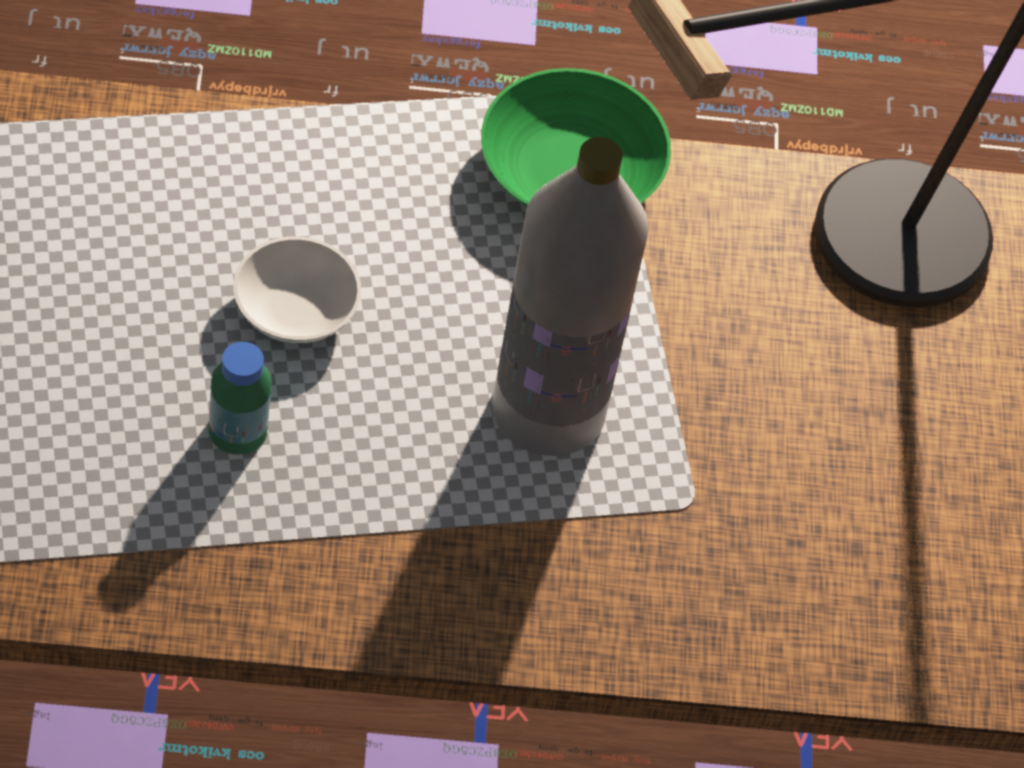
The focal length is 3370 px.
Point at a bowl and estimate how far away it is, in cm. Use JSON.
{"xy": [297, 289], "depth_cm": 260.2}
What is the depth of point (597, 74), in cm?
271.6
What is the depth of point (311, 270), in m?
2.61
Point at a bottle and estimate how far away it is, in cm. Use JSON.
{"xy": [240, 400], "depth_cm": 246.0}
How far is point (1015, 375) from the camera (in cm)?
263.6
